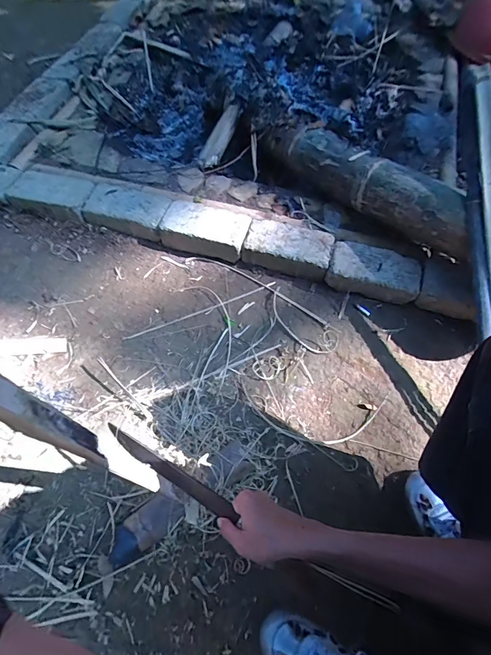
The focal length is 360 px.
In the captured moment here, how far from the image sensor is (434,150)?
1058 mm

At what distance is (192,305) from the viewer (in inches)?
33.62

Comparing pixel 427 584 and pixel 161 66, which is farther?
pixel 161 66

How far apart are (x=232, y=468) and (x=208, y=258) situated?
509 millimetres

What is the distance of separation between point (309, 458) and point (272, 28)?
62.19 inches

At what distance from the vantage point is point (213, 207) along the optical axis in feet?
3.014

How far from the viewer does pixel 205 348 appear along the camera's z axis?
797 millimetres

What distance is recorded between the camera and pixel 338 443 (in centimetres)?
69.8

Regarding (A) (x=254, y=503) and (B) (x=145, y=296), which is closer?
(A) (x=254, y=503)

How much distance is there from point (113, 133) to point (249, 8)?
2.801 feet

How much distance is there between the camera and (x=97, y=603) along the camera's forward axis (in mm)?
560

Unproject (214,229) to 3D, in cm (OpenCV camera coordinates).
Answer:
(-7.5, -23.7, 86.8)

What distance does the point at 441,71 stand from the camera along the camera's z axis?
1246 mm

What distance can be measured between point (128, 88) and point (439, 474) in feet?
4.655

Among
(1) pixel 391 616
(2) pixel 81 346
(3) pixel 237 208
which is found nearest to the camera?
(1) pixel 391 616

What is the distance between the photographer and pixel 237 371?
766mm

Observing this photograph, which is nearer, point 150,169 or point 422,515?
point 422,515

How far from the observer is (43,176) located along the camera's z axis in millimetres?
967

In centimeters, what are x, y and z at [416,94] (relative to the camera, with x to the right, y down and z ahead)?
(57.8, -78.6, 121.6)

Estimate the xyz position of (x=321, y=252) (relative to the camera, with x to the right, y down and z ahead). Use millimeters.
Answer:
(180, -175, 848)

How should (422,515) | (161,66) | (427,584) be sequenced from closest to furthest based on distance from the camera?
(427,584) < (422,515) < (161,66)

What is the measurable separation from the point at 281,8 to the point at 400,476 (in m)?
1.733

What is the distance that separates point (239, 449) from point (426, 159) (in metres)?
0.968
